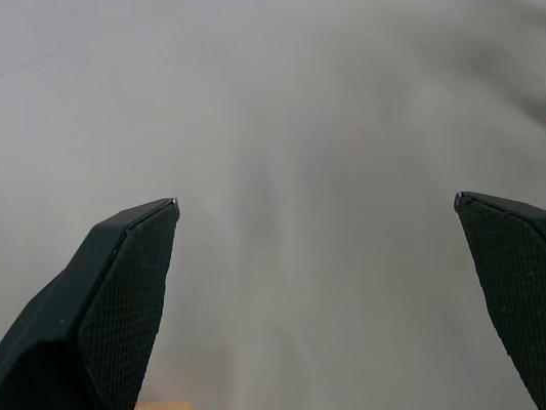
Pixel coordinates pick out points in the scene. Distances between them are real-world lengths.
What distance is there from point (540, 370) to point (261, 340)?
0.115 meters

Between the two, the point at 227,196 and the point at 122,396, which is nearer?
the point at 122,396

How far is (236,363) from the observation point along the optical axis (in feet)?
0.531

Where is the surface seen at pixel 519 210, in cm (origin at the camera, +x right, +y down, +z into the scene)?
(4.9, 0.1, 7.8)

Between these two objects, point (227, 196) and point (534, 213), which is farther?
point (227, 196)

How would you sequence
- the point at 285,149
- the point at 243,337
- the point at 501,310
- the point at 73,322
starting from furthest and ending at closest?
the point at 285,149
the point at 243,337
the point at 501,310
the point at 73,322

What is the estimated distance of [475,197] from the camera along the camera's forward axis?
9.4 cm

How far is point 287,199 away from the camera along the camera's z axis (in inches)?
8.28

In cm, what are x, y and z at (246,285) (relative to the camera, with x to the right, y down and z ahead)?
(-1.2, 3.5, 18.1)

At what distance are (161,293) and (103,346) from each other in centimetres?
2.6

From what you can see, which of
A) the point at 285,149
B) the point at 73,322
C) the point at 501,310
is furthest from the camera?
the point at 285,149

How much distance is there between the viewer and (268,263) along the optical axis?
7.42 inches

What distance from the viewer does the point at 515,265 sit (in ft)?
0.249

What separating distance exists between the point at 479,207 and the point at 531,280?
2.3 centimetres

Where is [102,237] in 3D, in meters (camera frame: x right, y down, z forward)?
(-0.030, 0.006, 0.072)

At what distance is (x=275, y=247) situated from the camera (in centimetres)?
19.4

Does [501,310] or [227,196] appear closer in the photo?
[501,310]

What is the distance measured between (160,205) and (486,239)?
7.3 centimetres

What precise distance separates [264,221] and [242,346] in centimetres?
6.2

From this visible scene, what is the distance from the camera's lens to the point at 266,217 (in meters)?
0.204

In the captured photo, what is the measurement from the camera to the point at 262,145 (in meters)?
0.231

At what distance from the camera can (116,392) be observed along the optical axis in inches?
2.61

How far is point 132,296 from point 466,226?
0.077m
